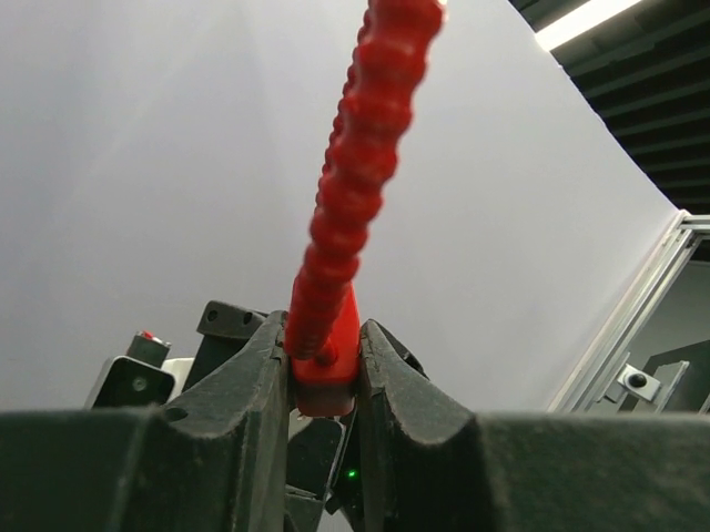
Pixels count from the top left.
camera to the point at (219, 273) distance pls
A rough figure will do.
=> 65 centimetres
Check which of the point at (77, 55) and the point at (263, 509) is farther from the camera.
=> The point at (77, 55)
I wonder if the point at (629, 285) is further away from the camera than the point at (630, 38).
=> No
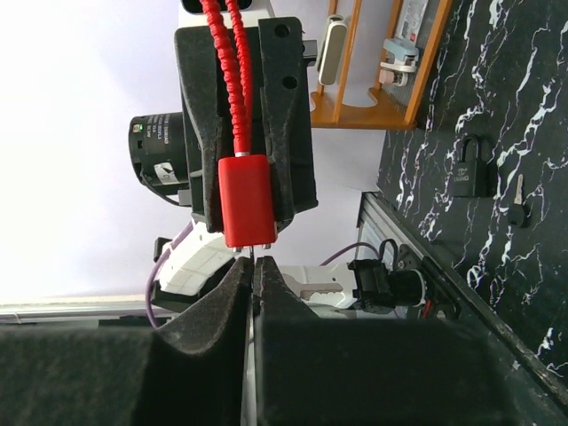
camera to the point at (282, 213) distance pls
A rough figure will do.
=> 14 centimetres
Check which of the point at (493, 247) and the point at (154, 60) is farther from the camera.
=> The point at (154, 60)
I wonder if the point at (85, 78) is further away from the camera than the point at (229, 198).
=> Yes
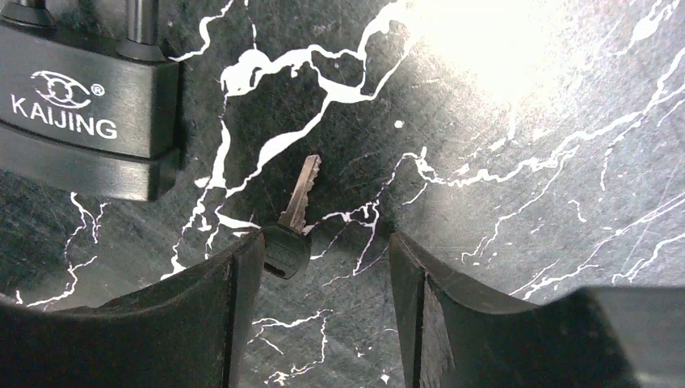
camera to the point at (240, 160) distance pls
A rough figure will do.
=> 14 centimetres
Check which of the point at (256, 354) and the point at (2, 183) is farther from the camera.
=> The point at (256, 354)
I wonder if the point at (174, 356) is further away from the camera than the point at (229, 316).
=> No
